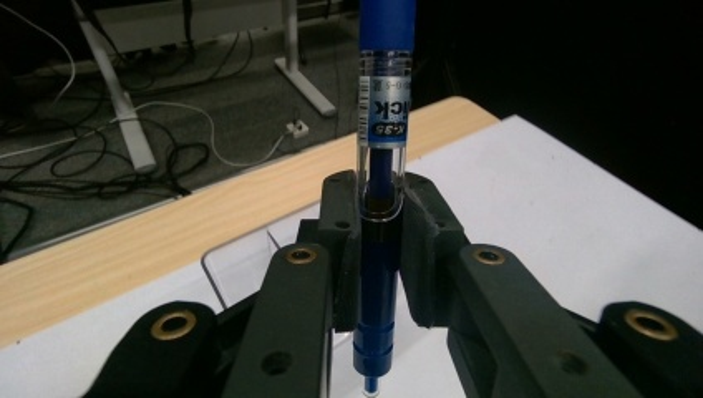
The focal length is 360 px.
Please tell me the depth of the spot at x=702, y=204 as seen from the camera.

73.5 cm

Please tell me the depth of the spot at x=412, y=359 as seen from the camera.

27.8 cm

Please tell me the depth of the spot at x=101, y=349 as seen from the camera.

26.4 cm

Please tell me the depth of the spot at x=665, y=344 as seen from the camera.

5.6 cm

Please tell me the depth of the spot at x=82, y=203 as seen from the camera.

114.7 cm

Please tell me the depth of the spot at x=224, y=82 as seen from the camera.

166.2 cm

